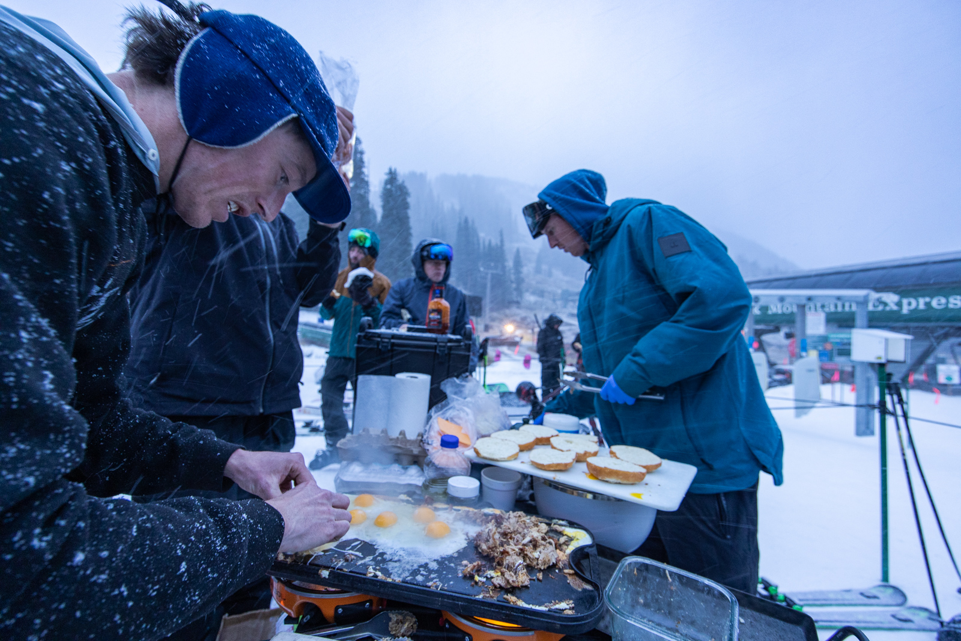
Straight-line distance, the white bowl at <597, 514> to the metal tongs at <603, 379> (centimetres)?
Best guess: 44.2 cm.
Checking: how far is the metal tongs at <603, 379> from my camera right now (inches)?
The camera is 52.8 in from the metal tongs at <603, 379>.
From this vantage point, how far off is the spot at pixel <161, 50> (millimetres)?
Depth: 629 mm.
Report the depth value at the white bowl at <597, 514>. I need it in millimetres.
I'd estimate 988 mm.
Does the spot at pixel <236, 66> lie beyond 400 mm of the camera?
yes
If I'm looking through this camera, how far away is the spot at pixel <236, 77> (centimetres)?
Its depth is about 62.3 cm.
